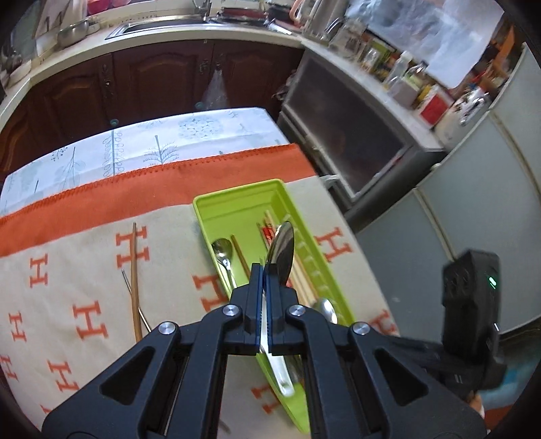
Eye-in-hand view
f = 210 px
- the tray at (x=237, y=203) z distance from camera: 0.25 m
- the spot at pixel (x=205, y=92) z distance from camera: 0.68 m
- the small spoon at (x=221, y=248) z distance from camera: 0.23 m
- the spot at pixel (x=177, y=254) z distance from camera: 0.22 m
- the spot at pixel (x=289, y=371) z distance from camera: 0.18 m
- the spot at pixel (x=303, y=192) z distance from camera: 0.31 m
